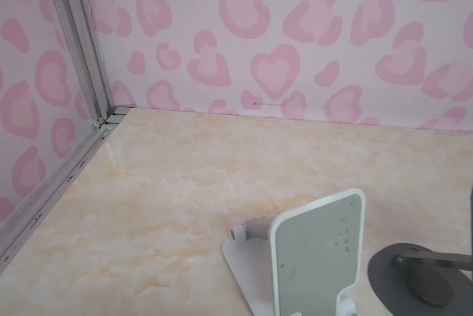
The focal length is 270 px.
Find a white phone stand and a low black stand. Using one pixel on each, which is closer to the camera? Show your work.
White phone stand: pixel (293, 256), depth ≈ 14.8 cm
Low black stand: pixel (448, 310), depth ≈ 20.8 cm
Depths: 14.8 < 20.8
Closer to the camera: white phone stand
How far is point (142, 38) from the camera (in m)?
0.414
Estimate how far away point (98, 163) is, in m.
0.339
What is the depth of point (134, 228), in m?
0.267
